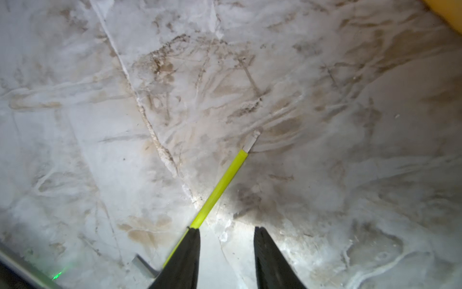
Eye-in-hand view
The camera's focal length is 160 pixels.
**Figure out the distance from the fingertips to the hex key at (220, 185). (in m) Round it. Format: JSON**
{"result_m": 0.04}

